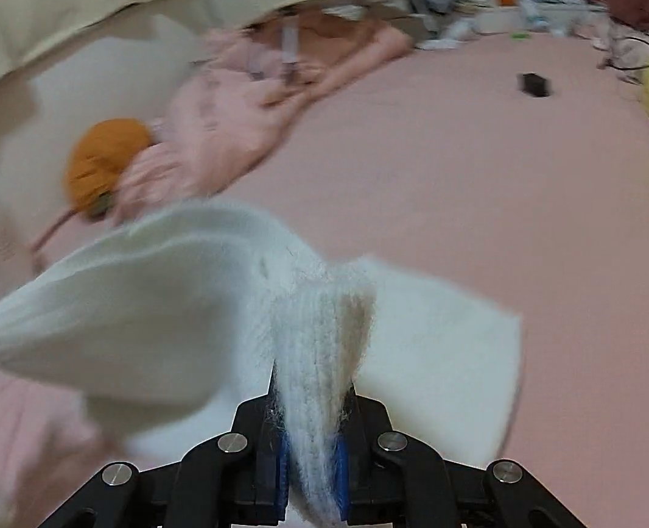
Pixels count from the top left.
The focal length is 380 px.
**Question:** How far away does pixel [512, 444] sit from the point where this was shot?
[a] 25 centimeters
[b] 39 centimeters
**Answer:** a

**Question:** How far away does pixel [228, 114] sit from the point where this was shot?
[a] 81 centimeters
[b] 8 centimeters
[c] 17 centimeters
[d] 38 centimeters
**Answer:** a

**Question:** How far away does pixel [617, 171] sit from the point where this was shot?
[a] 20 centimeters
[b] 42 centimeters
[c] 87 centimeters
**Answer:** b

**Question:** How far away does pixel [397, 218] sit from the point where this was shot?
[a] 51 centimeters
[b] 22 centimeters
[c] 34 centimeters
[d] 77 centimeters
**Answer:** a

